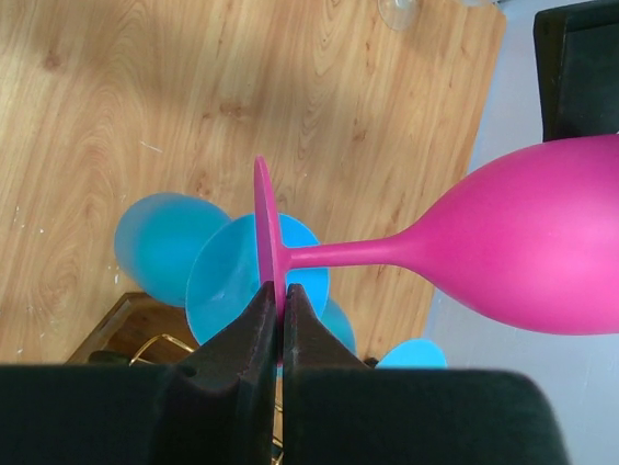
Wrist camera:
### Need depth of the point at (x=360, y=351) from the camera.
Maybe 62.5 centimeters.

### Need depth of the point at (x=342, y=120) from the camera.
Maybe 54.3 centimeters.

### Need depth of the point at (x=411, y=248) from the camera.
Maybe 16.2 centimeters.

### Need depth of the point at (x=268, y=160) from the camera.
Maybe 49.0 centimeters.

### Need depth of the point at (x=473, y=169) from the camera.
Maybe 70.3 centimeters.

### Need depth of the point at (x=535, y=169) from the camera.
Maybe 15.5 centimeters.

